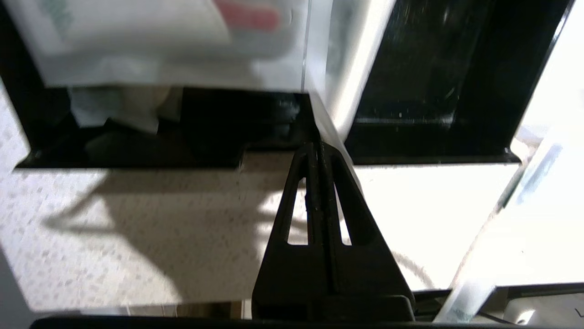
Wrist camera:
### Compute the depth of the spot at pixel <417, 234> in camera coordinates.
Approximately 21.6 cm.

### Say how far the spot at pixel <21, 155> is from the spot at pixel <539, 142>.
Approximately 31.5 cm.

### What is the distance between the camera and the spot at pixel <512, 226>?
Approximately 22.5 cm.

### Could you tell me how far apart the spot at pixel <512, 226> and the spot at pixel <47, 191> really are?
Approximately 31.6 cm.

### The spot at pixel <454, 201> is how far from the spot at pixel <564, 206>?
Approximately 9.4 cm.

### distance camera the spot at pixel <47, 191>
Approximately 17.1 cm.

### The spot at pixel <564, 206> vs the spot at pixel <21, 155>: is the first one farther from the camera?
Yes.

